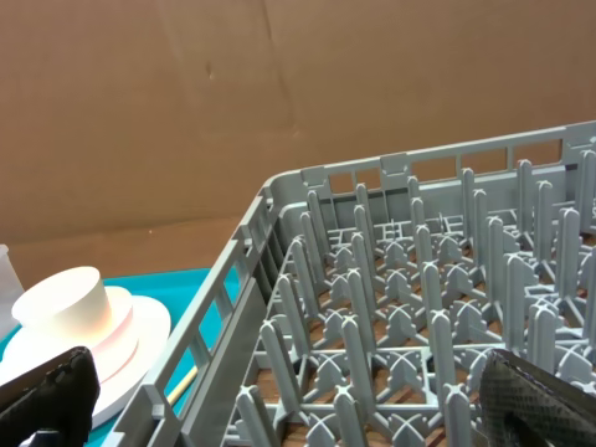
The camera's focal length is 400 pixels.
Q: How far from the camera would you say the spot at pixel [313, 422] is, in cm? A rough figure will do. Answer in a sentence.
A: The depth of the spot at pixel [313, 422] is 27 centimeters.
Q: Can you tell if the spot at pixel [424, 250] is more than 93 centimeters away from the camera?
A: no
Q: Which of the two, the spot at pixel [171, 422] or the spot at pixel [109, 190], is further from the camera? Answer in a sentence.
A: Between the spot at pixel [171, 422] and the spot at pixel [109, 190], the more distant from the lens is the spot at pixel [109, 190].
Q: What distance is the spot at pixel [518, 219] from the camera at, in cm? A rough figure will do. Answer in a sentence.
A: The photo places the spot at pixel [518, 219] at a depth of 42 centimeters.
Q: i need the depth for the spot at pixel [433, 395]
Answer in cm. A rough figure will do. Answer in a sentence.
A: The z-distance from the camera to the spot at pixel [433, 395] is 27 centimeters.
